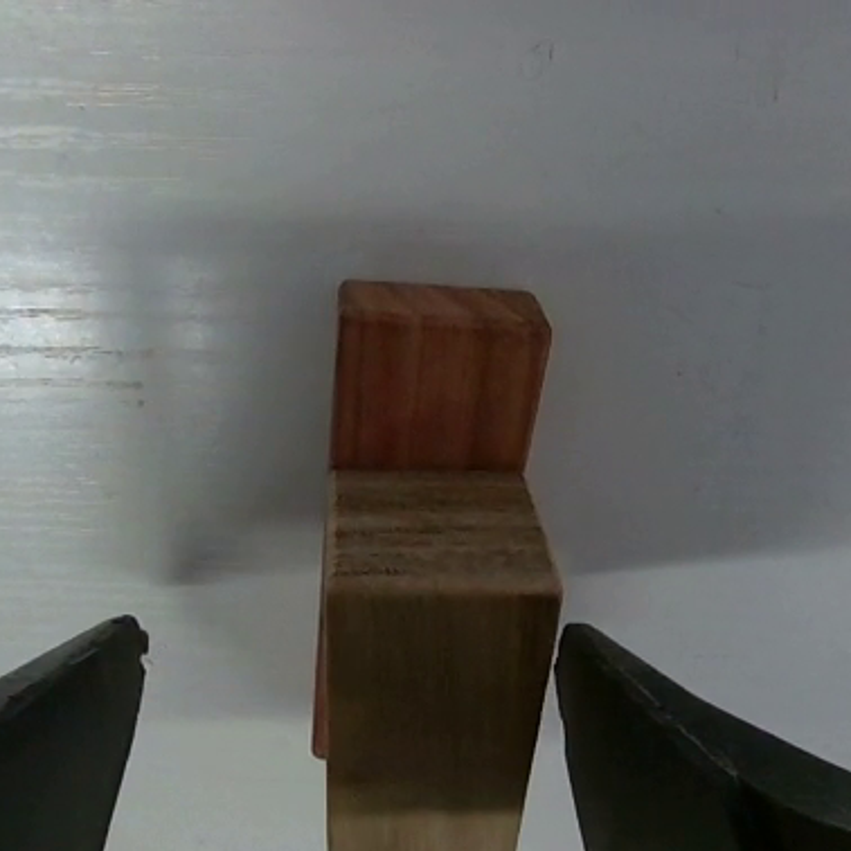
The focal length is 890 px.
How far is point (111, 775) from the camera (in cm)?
13.6
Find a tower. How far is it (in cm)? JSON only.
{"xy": [428, 656], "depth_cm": 11.5}
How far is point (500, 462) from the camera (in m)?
0.133
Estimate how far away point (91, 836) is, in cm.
12.6
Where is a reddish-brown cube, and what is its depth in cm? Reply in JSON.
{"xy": [440, 372], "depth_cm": 12.4}
